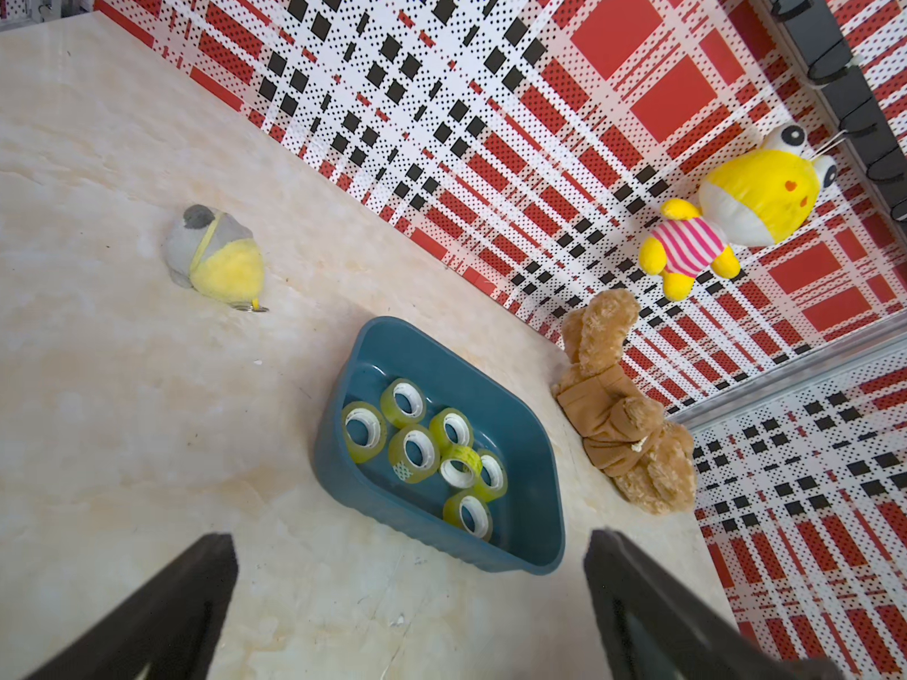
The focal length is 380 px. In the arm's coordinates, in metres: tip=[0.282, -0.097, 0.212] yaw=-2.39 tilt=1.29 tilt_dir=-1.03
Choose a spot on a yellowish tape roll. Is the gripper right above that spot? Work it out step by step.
Yellowish tape roll: pixel (462, 501)
Spot straight below the gripper: (195, 645)
Gap right in the picture: about 0.200 m
Gap up in the picture: about 0.116 m
Picture right, in the arm's axes = (cos(yaw), sin(yaw)) = (cos(-2.39), sin(-2.39)) = (-0.731, -0.683)
Picture up, in the arm's axes = (-sin(yaw), cos(yaw)) = (0.683, -0.731)
Move = gap right * picture right + gap up * picture up = 0.200 * (-0.731, -0.683) + 0.116 * (0.683, -0.731) = (-0.067, -0.221) m
Goal = tip + move = (0.282, -0.097) + (-0.067, -0.221) = (0.215, -0.318) m
Length of the move = sqrt((-0.067)^2 + (-0.221)^2) = 0.231 m
Lined up (within 0.02 m)? 0.231 >= 0.02, so no
